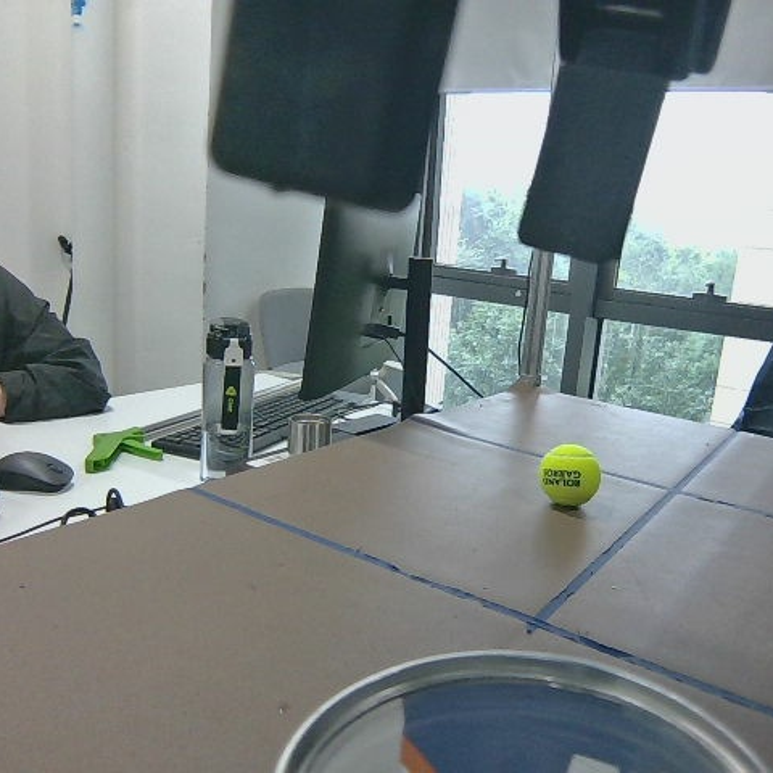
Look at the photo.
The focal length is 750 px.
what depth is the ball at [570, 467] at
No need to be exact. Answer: Depth: 80 centimeters.
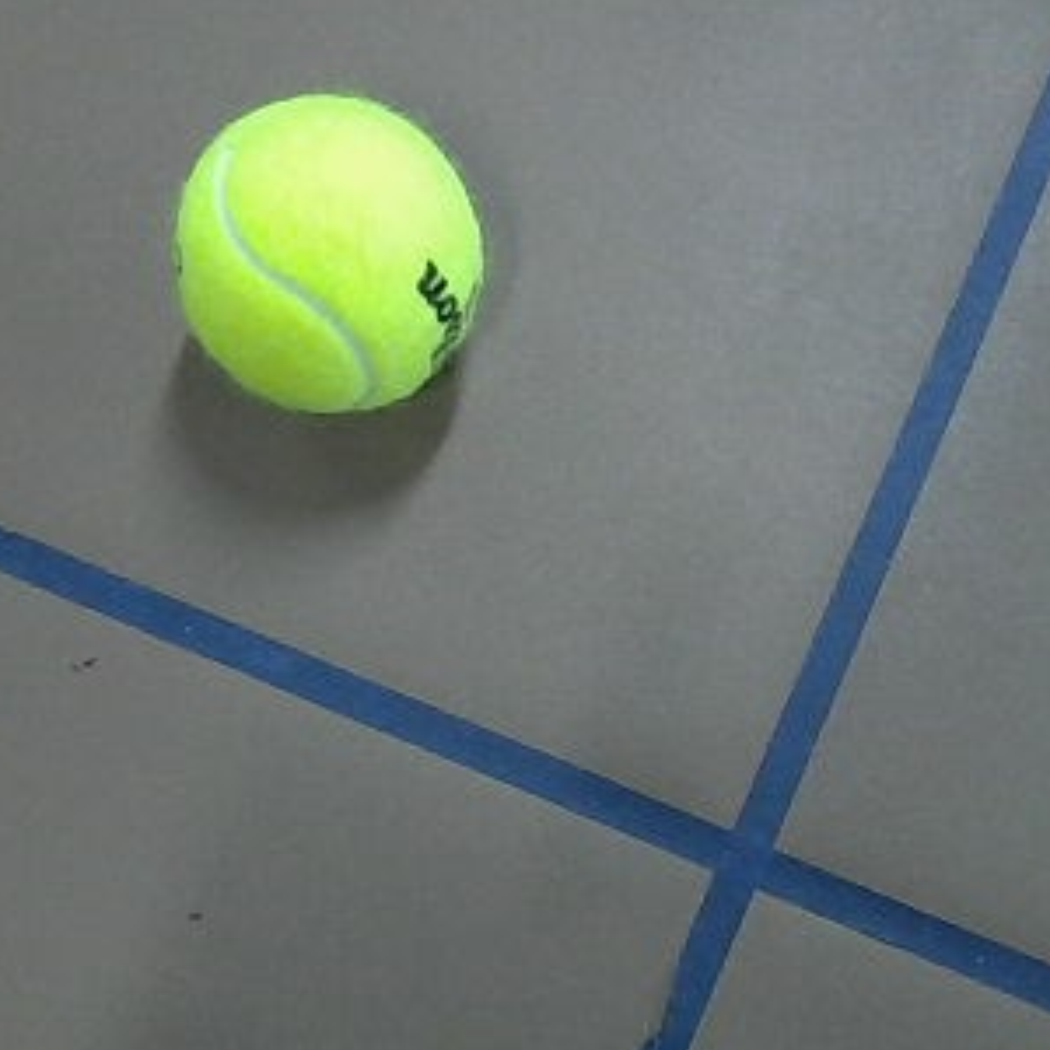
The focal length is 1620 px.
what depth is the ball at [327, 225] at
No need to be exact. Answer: Depth: 33 centimeters.
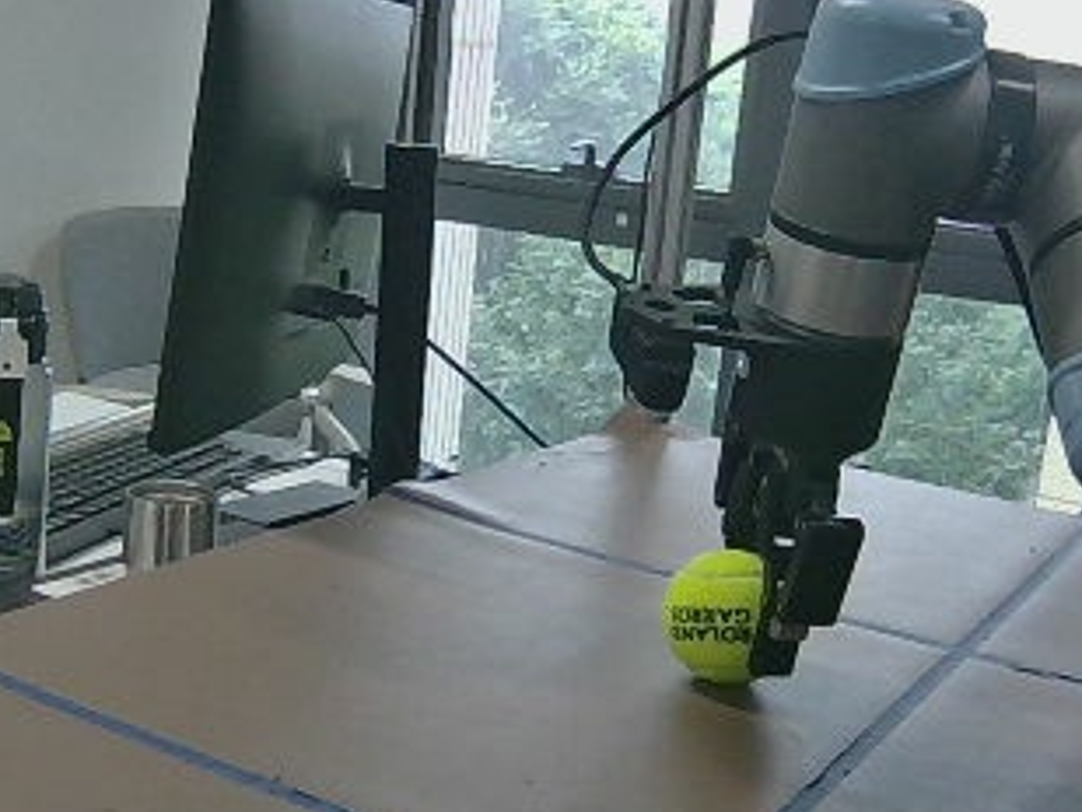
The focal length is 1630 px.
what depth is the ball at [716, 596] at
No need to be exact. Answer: Depth: 80 centimeters.
